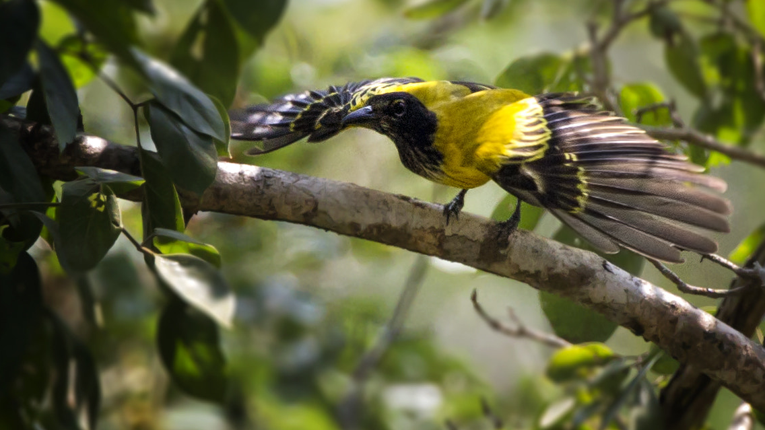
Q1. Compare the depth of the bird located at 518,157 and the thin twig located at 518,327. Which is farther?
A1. thin twig

